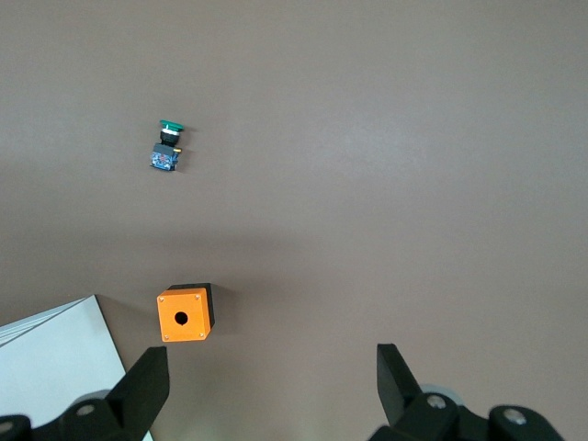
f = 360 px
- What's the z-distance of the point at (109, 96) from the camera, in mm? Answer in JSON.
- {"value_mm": 592}
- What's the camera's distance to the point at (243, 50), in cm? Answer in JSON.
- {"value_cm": 57.9}
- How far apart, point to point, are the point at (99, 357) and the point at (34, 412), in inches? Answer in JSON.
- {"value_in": 6.0}
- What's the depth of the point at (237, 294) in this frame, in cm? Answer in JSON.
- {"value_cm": 62.8}
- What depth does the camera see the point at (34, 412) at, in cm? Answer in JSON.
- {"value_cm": 43.8}
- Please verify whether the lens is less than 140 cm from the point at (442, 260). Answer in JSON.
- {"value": true}
